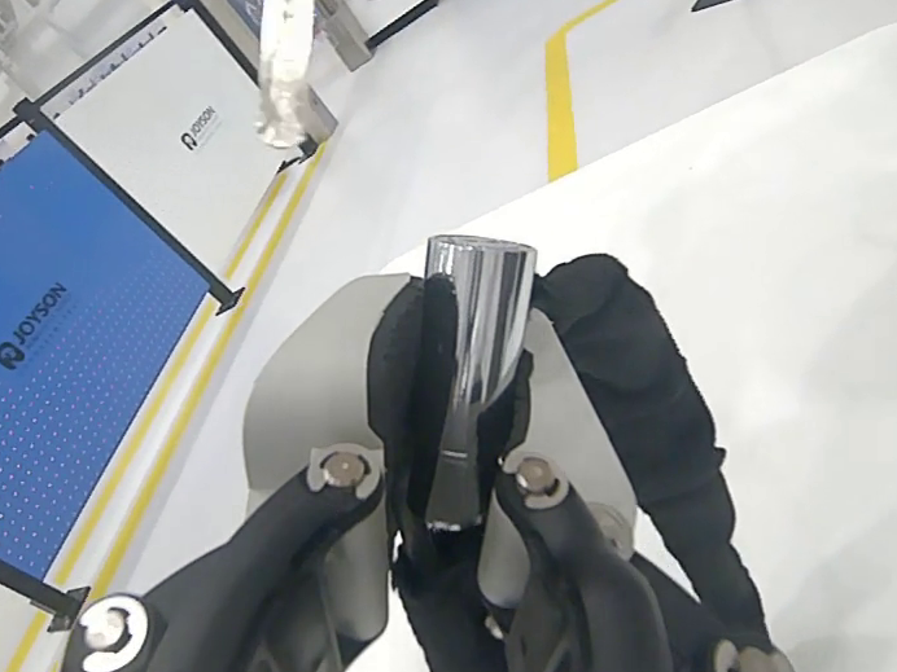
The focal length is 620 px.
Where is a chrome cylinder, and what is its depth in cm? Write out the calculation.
Location: (484, 342)
Opposite edges: (456, 530), (482, 237)
Span in pixels = √((482 − 456)² + (530 − 237)²) = 294 px
Real span ≈ 4.9 cm
Depth = focal length × real span / span in pixels = 620 × 4.9 / 294 = 10.3 cm
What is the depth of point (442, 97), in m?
3.193
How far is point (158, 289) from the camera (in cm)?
269.3
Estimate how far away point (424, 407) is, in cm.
10.4
